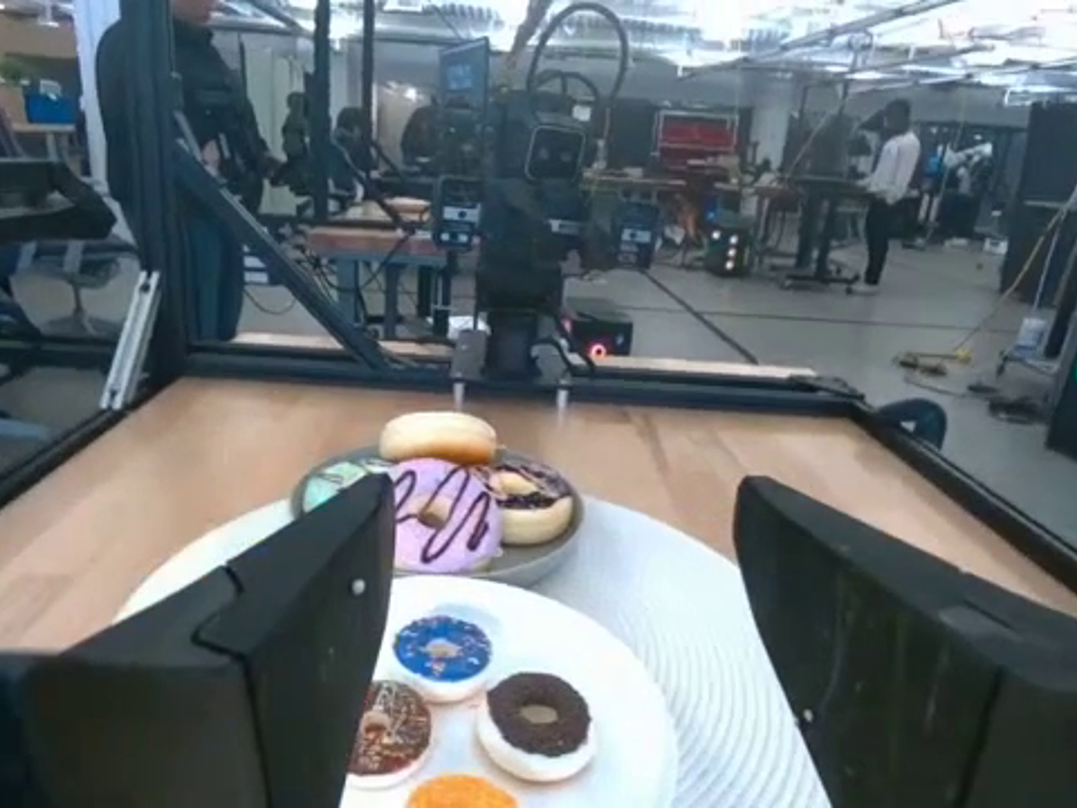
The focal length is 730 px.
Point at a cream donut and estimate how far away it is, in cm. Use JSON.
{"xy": [447, 436], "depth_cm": 49.8}
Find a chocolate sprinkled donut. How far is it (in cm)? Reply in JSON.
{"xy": [530, 692], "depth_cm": 32.0}
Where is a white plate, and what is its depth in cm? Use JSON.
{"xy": [546, 638], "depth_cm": 37.1}
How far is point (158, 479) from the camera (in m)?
0.539
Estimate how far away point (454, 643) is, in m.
0.351
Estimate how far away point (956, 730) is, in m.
0.064
